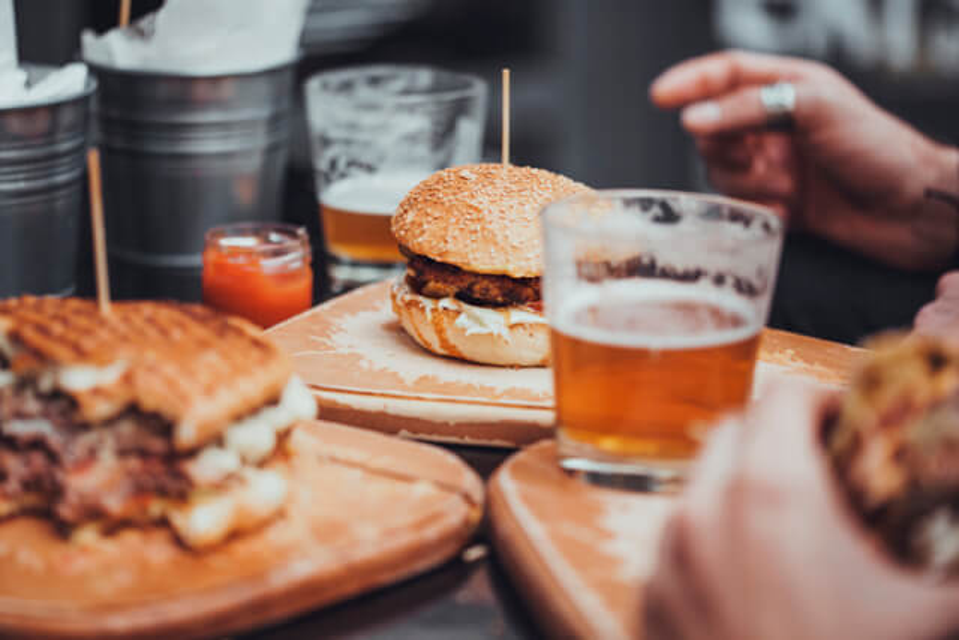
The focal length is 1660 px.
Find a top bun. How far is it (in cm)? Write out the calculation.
Position in the image: (481, 218)
Edge pixels: (393, 227), (588, 189)
Apparent size = √((588 − 393)² + (227 − 189)²) = 199 px
Physical size ≈ 8.8 cm
Depth = focal length × physical size ÷ apparent size = 1660 × 8.8 ÷ 199 = 73.4 cm
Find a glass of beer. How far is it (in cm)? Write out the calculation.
Position in the image: (651, 325)
Edge pixels: (615, 484), (684, 194)
Apparent size = √((684 − 615)² + (484 − 194)²) = 298 px
Physical size ≈ 10.7 cm
Depth = focal length × physical size ÷ apparent size = 1660 × 10.7 ÷ 298 = 59.6 cm
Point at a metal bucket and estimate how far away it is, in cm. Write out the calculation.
Position in the image: (185, 167)
Edge pixels: (119, 296), (239, 74)
Apparent size = √((239 − 119)² + (296 − 74)²) = 252 px
Physical size ≈ 12.5 cm
Depth = focal length × physical size ÷ apparent size = 1660 × 12.5 ÷ 252 = 82.3 cm
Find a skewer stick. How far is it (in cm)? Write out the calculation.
Position in the image: (98, 231)
Edge pixels: (92, 149), (105, 315)
Apparent size = √((105 − 92)² + (315 − 149)²) = 167 px
Physical size ≈ 6.1 cm
Depth = focal length × physical size ÷ apparent size = 1660 × 6.1 ÷ 167 = 60.6 cm
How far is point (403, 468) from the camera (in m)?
0.612
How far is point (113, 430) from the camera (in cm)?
57.6
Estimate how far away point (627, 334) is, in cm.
58.7
